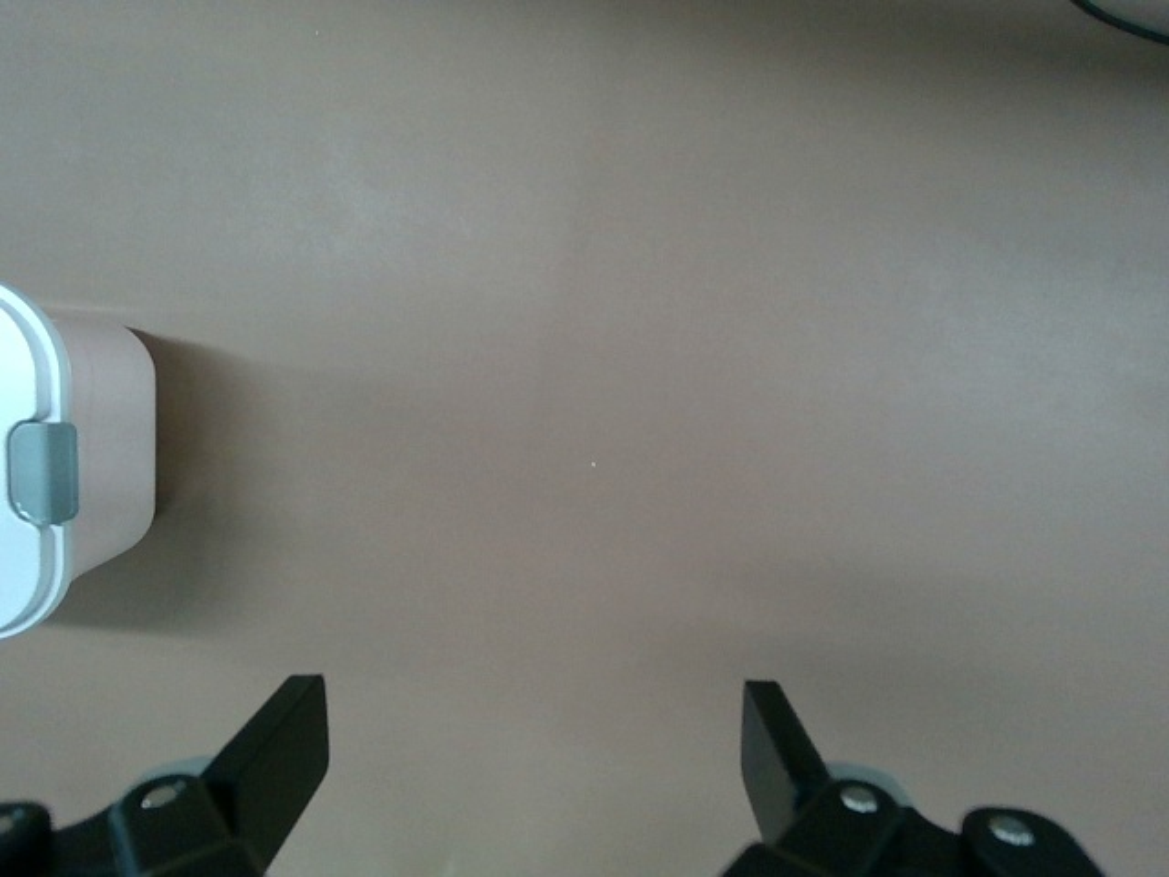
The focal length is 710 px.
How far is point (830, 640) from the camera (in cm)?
59.8
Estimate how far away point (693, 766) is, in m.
0.617
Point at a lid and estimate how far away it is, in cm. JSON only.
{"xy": [39, 439], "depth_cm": 40.0}
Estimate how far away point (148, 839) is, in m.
0.100
